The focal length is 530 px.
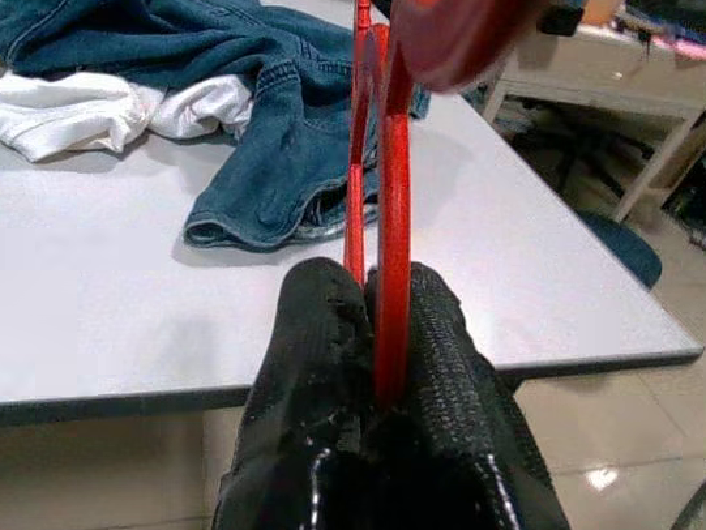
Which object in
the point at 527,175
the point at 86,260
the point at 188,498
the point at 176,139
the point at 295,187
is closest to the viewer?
the point at 86,260

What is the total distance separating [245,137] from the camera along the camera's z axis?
12.21 inches

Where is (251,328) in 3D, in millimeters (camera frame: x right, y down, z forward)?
(-47, 29, 243)

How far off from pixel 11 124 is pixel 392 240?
317mm

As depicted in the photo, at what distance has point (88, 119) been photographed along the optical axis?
0.303 m

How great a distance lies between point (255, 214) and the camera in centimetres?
29.1

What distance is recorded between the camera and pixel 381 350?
6.4 cm

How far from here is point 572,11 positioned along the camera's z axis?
2.940 feet

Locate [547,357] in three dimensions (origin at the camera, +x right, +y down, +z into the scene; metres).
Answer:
(0.103, 0.049, 0.289)

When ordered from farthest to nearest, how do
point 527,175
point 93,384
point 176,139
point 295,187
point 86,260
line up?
point 527,175 > point 176,139 > point 295,187 > point 86,260 > point 93,384

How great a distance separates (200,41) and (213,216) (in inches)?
5.57

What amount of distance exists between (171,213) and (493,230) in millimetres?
217

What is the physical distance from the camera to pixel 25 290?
0.743 feet

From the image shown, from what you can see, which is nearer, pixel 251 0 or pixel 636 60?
pixel 251 0

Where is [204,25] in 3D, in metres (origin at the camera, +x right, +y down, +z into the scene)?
(-0.112, -0.180, 0.387)

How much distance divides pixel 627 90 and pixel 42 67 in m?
1.094

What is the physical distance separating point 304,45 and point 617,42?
33.33 inches

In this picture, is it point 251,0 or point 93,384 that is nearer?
point 93,384

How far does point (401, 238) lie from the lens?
0.064 m

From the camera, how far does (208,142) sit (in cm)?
36.2

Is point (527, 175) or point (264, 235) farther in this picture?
point (527, 175)

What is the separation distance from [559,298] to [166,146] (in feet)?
0.884

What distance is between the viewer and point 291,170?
302mm
